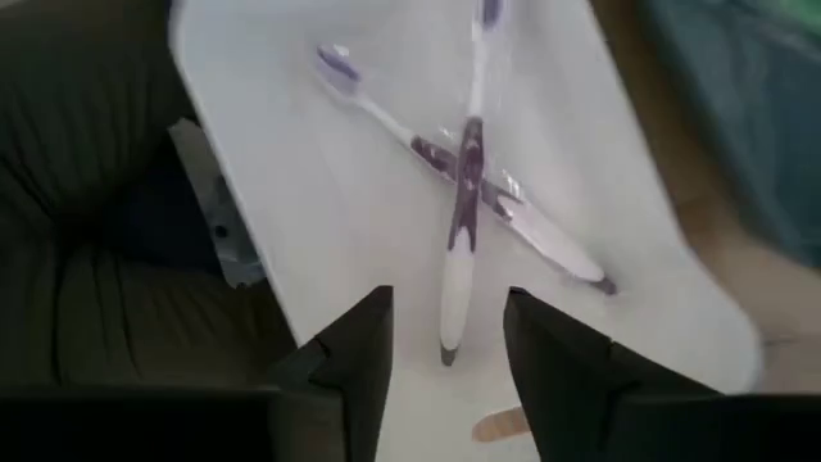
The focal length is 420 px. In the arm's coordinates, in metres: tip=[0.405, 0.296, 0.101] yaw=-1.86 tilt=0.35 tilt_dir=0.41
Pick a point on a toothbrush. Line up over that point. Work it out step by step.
Toothbrush: at (515, 211)
Spot straight below the gripper: (477, 252)
Error right in the image ≈ 0.017 m
Error up in the image ≈ 0.020 m
Image right, in the arm's axes = (cos(yaw), sin(yaw)) = (cos(-1.86), sin(-1.86)) = (-0.285, -0.958)
Image up, in the arm's axes = (-sin(yaw), cos(yaw)) = (0.958, -0.285)
Move = error right × image right + error up × image up = 0.017 × (-0.285, -0.958) + 0.020 × (0.958, -0.285) = (0.014, -0.022) m
Target = tip + move = (0.405, 0.296) + (0.014, -0.022) = (0.419, 0.274) m
Length of the move = √(0.014² + (-0.022)²) = 0.026 m
Lined up before the move (within 0.02 m)? 0.026 ≥ 0.02, so no
